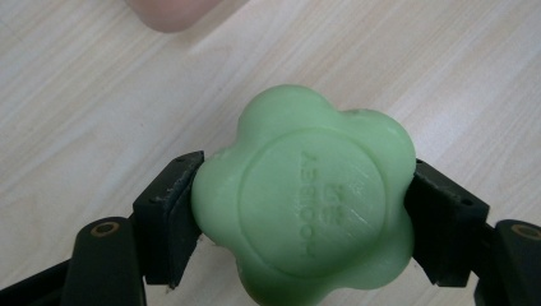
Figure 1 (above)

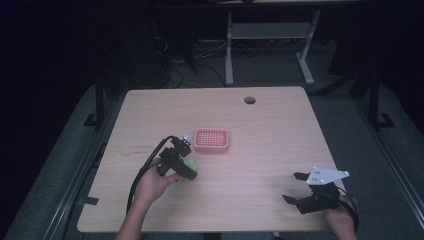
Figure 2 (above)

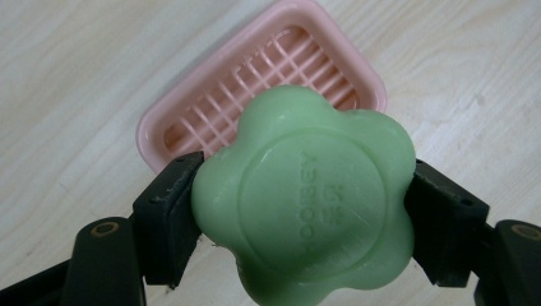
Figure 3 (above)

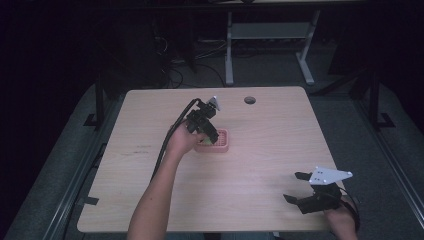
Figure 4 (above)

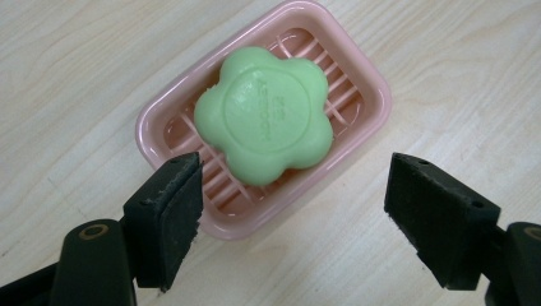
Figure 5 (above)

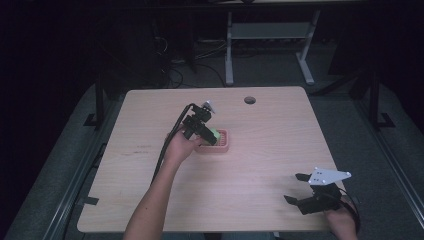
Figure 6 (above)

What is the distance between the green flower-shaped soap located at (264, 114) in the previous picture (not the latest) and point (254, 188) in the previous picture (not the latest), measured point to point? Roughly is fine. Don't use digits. five centimetres
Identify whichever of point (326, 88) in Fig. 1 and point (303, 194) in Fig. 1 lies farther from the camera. point (326, 88) in Fig. 1
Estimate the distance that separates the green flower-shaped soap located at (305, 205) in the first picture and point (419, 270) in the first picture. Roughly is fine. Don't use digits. thirteen centimetres
